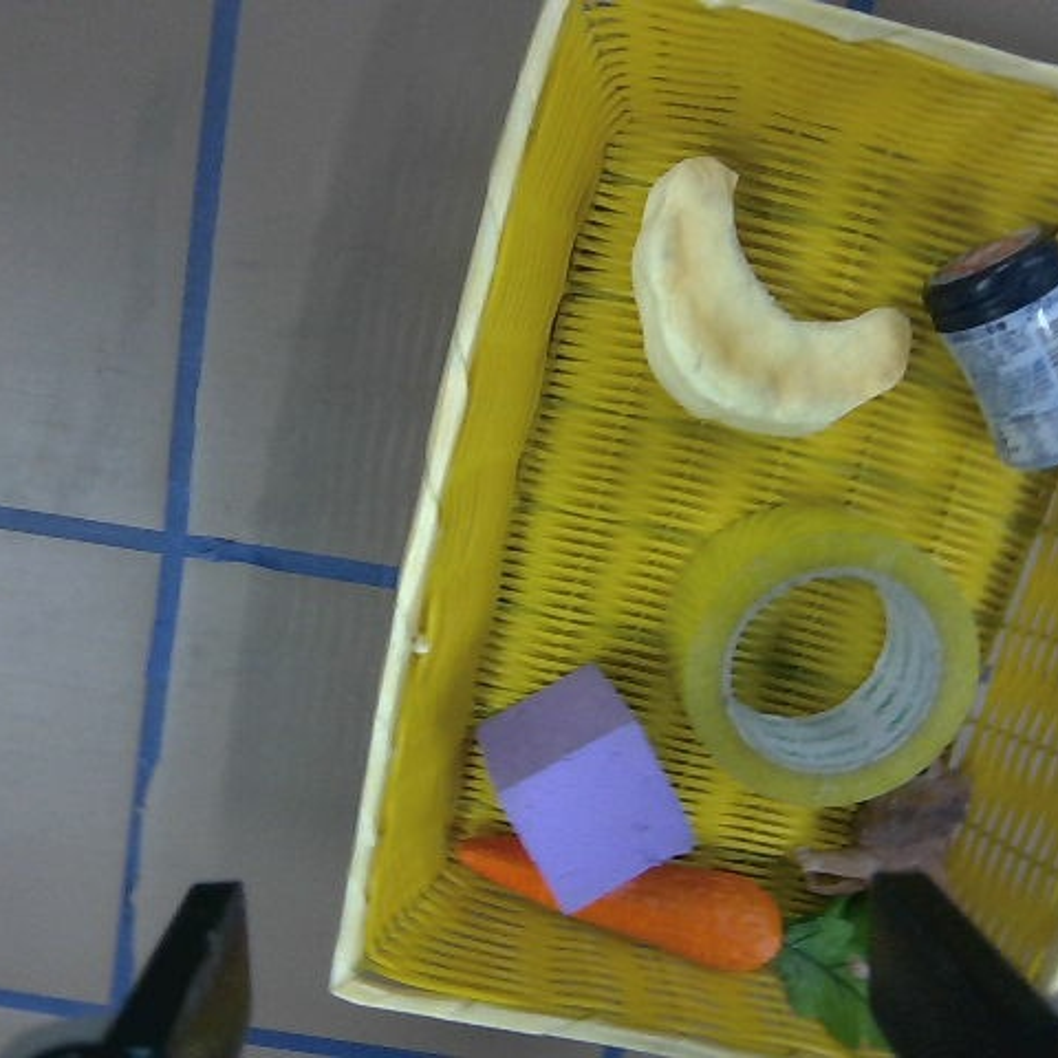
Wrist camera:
Query: I'm curious how wide the tape seen at (847, 754) is. Give it in centimeters. Round it.
Result: 11
